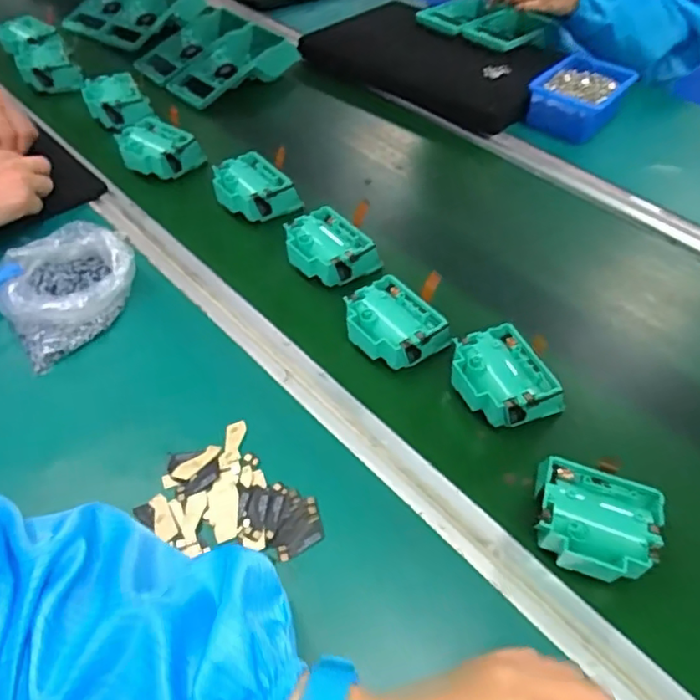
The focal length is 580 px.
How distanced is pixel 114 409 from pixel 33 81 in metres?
0.52

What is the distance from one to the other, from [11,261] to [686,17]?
101.8 cm

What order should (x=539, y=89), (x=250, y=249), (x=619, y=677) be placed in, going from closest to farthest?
(x=619, y=677) → (x=250, y=249) → (x=539, y=89)

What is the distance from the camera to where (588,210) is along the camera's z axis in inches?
26.45

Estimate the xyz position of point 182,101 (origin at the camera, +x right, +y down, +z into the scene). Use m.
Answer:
(-0.223, -0.330, 0.767)

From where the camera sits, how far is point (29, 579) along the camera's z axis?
0.28 meters

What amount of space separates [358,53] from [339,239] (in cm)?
47.6

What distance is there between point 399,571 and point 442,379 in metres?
0.16

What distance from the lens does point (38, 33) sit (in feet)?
2.80

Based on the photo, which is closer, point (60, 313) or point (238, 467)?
point (238, 467)

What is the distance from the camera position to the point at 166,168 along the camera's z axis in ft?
2.13

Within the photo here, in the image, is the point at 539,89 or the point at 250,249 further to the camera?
the point at 539,89

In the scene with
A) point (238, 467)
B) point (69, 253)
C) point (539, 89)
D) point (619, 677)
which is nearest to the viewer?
point (619, 677)

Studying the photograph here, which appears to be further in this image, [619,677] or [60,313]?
[60,313]

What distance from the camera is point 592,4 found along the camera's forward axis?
0.87 m

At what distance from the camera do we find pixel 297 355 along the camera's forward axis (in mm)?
501

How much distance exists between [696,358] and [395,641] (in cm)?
37.4

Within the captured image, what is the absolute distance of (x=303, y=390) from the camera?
478mm

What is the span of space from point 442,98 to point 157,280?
513mm

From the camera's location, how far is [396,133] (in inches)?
30.64

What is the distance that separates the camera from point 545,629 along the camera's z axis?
36.6cm

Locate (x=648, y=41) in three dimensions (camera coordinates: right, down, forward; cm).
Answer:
(45.5, -47.1, 89.2)

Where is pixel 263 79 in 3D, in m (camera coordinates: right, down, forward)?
(-0.125, -0.393, 0.839)
